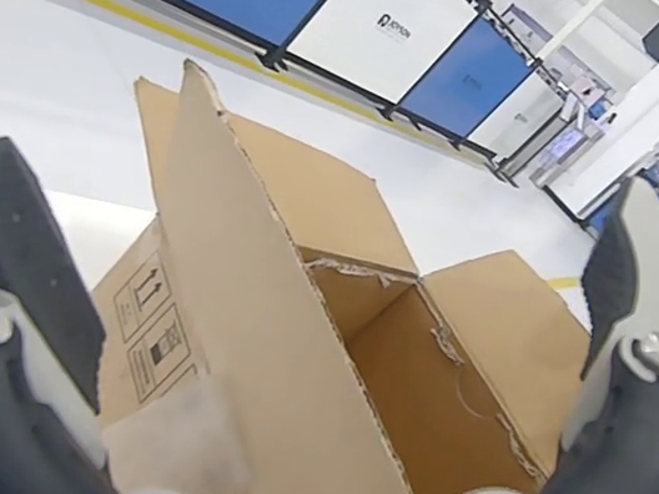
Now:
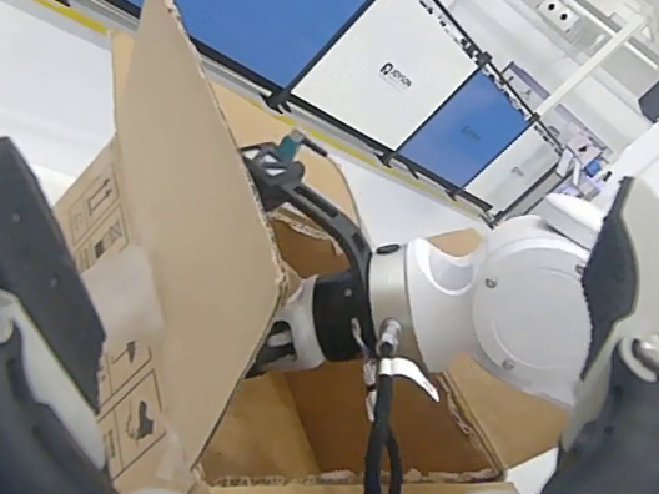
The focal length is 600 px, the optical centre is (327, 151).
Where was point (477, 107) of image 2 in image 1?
[478, 54]
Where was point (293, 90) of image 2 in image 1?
[289, 47]
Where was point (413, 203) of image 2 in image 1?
[416, 157]
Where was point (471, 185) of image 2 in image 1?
[474, 134]
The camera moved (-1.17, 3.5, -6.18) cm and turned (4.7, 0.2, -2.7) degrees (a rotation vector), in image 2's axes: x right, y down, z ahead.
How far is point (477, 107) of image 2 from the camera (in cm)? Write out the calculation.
Match in image 1: (478, 54)
Lens distortion: small
With the camera's turn undone = (478, 54) rotated by (-4.7, -0.2, 2.7) degrees = (478, 111)
Shift in y = 111 - 107 = 4 px, too small to triangulate
Depth by eye: about 470.3 cm
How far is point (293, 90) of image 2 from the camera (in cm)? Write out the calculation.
Match in image 1: (289, 47)
Lens distortion: small
With the camera's turn undone = (289, 47) rotated by (-4.7, -0.2, 2.7) degrees = (291, 95)
Shift in y = 95 - 90 = 5 px, too small to triangulate
Depth by eye: about 362.1 cm
